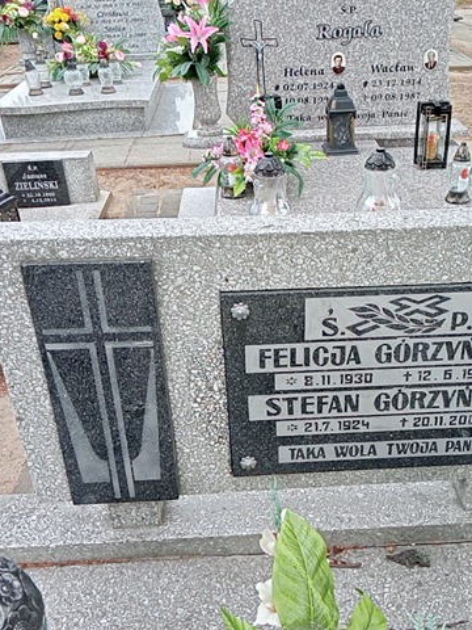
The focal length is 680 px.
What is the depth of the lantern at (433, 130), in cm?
321.7
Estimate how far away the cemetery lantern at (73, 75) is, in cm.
409.4
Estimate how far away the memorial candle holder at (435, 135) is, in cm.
321.7
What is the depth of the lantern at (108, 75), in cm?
420.4
